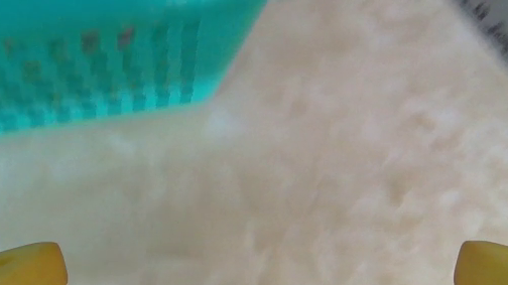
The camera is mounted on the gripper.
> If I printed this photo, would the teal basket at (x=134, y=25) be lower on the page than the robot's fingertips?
no
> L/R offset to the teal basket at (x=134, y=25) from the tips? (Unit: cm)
3.8 centimetres to the left
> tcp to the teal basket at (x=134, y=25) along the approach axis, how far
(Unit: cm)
approx. 5.0 centimetres
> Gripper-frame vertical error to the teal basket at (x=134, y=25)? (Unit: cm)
4.4 centimetres up
